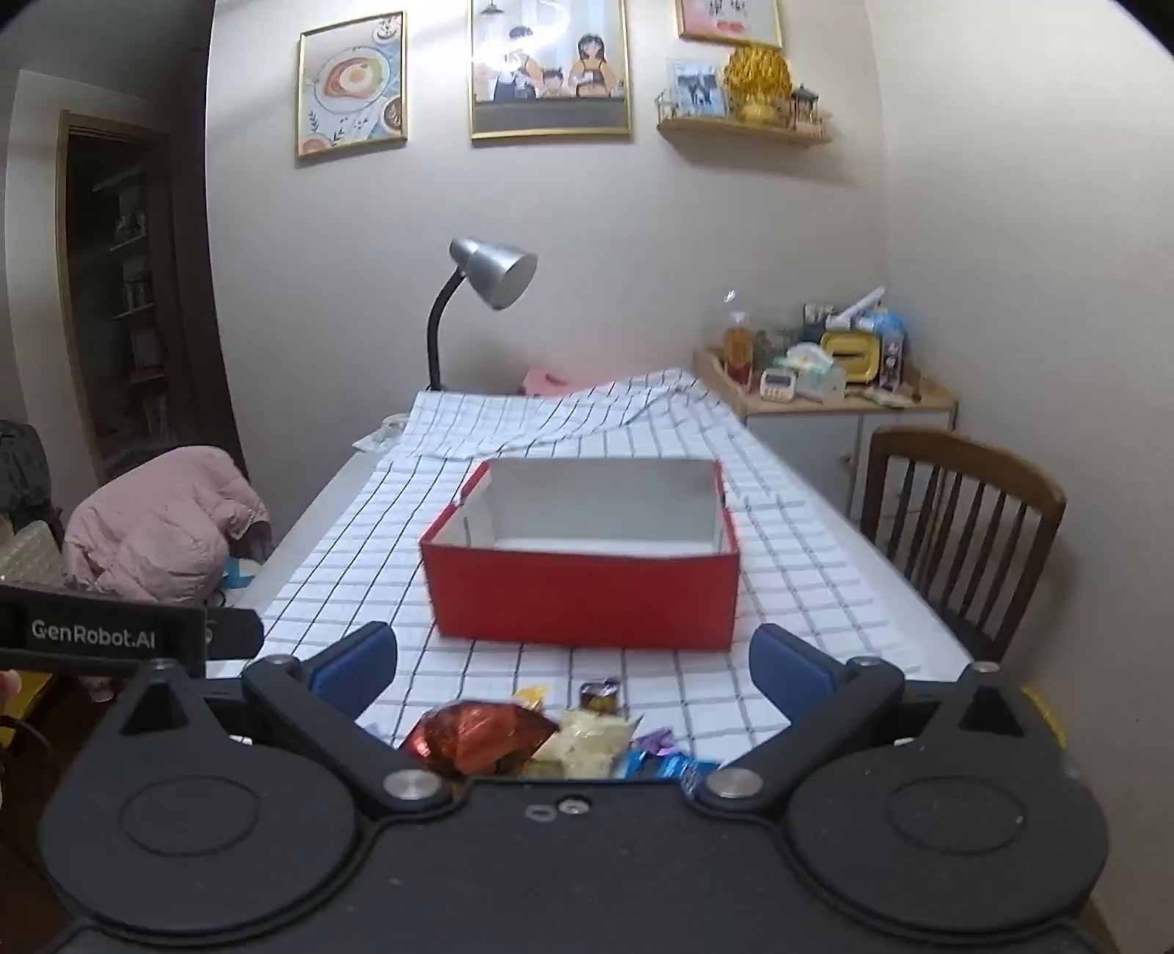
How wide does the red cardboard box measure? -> 10.9 inches wide.
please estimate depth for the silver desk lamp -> Roughly 38.7 inches from the viewpoint.
